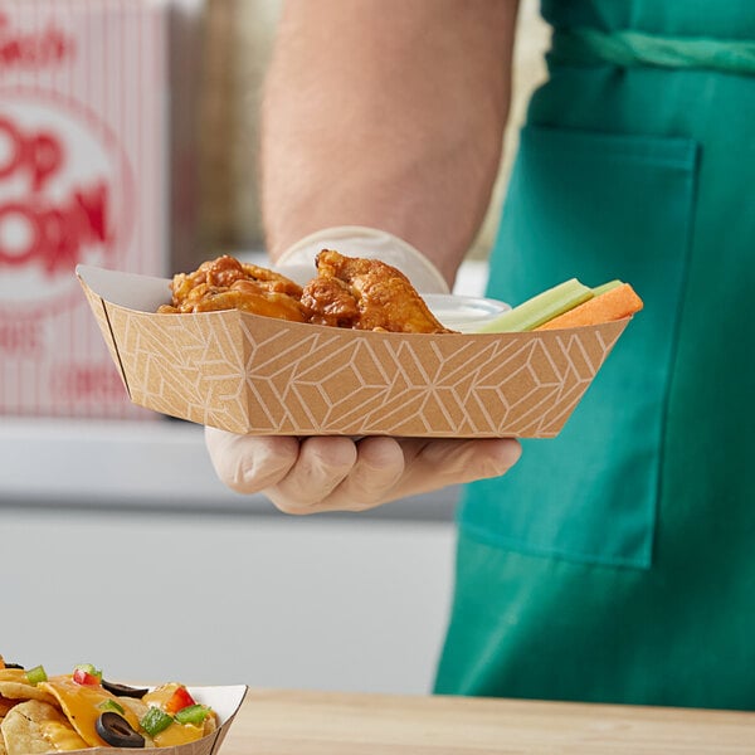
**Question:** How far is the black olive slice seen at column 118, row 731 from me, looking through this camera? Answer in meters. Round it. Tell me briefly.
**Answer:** Estimated at 0.75 meters.

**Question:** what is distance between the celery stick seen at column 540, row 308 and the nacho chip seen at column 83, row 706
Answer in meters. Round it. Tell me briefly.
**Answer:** Straight line: 0.24 meters.

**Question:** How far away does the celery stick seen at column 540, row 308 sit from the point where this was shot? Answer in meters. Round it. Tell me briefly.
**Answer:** 0.86 meters, roughly.

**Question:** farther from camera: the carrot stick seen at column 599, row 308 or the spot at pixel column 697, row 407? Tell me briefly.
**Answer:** The spot at pixel column 697, row 407, by depth.

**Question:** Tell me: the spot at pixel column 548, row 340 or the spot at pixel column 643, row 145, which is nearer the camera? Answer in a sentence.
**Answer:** The spot at pixel column 548, row 340 sits closer.

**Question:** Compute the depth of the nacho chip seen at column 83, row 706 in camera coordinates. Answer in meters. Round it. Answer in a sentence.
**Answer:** Its depth is about 0.76 meters.

